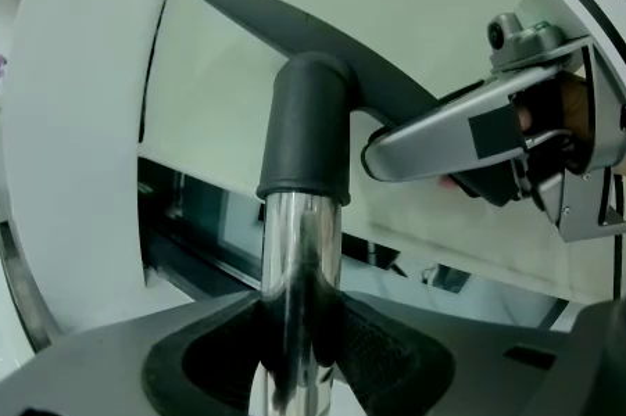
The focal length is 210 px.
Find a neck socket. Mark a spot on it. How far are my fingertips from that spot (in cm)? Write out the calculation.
Where the fingertips would meet: pixel (308, 286), depth ≈ 11.0 cm
Neck socket: pixel (314, 124), depth ≈ 8.7 cm
Ahead = object depth − fingertip depth = 8.7 − 11.0 = -2.3 cm
Right of the fingertips ≈ 0.0 cm
Down from the fingertips ≈ -8.2 cm
Total distance = √(ahead² + right² + down²) = √((-2.3)² + 0.0² + (-8.2)²) = 8.5 cm
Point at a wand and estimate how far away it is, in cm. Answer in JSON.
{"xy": [300, 297], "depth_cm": 7.9}
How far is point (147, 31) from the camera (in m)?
0.231
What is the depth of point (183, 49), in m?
0.242
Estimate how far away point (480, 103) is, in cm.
6.7
